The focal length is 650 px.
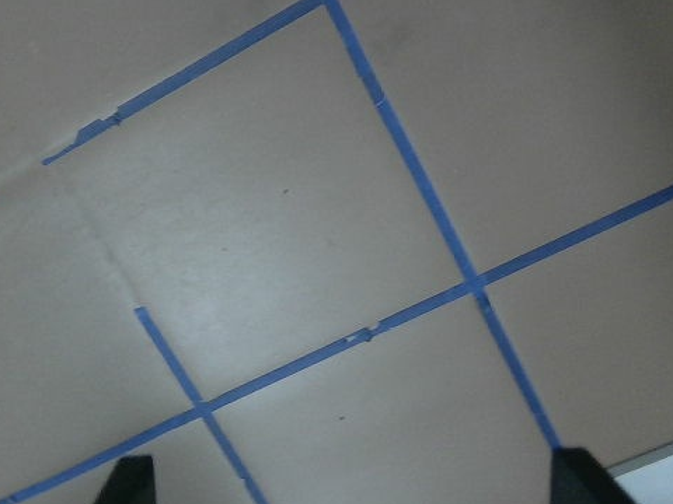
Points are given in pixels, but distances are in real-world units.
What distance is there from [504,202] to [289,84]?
0.18 meters

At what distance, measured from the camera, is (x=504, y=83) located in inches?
18.24

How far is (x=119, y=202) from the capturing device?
49.8 cm

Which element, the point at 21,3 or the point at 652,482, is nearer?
the point at 21,3

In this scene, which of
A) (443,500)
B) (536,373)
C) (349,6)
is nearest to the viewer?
(349,6)

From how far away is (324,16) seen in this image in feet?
1.49

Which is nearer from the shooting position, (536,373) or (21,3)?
(21,3)

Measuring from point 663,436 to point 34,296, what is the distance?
519mm

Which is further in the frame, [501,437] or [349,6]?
[501,437]

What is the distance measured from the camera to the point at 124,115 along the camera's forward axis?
47.8 centimetres

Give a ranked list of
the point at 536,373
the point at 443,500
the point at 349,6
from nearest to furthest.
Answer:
the point at 349,6
the point at 536,373
the point at 443,500

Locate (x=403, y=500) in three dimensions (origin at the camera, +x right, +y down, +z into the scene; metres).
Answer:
(0.056, 0.211, 0.564)

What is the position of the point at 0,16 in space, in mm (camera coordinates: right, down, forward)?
(-246, -174, 460)

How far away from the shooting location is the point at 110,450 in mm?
562

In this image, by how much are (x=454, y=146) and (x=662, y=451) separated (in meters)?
0.30

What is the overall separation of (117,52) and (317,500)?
401 mm

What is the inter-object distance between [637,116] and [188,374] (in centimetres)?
39.3

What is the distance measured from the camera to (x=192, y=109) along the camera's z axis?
0.48m

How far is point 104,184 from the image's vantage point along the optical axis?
1.621ft

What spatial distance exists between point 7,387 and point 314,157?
1.087ft

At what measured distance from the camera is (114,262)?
51.2 centimetres

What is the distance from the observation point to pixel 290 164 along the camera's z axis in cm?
48.5

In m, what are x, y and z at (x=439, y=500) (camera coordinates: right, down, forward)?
(0.087, 0.210, 0.563)
